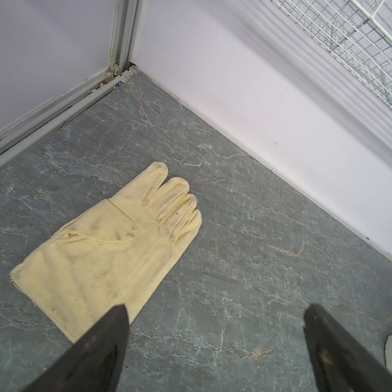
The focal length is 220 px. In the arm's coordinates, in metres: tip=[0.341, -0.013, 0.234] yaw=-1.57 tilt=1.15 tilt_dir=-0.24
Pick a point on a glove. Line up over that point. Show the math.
Glove: pixel (105, 247)
Spot straight below the gripper: (119, 345)
Gap right in the image ≈ -0.042 m
Gap up in the image ≈ 0.099 m
Image right, in the arm's axes = (cos(yaw), sin(yaw)) = (cos(-1.57), sin(-1.57)) = (0.001, -1.000)
Image up, in the arm's axes = (-sin(yaw), cos(yaw)) = (1.000, 0.001)
Move = gap right × image right + gap up × image up = -0.042 × (0.001, -1.000) + 0.099 × (1.000, 0.001) = (0.099, 0.042) m
New position = tip + move = (0.341, -0.013) + (0.099, 0.042) = (0.440, 0.029) m
Distance to move = √(0.099² + 0.042²) = 0.108 m
Lined up to begin with (within 0.02 m)? 0.108 ≥ 0.02, so no
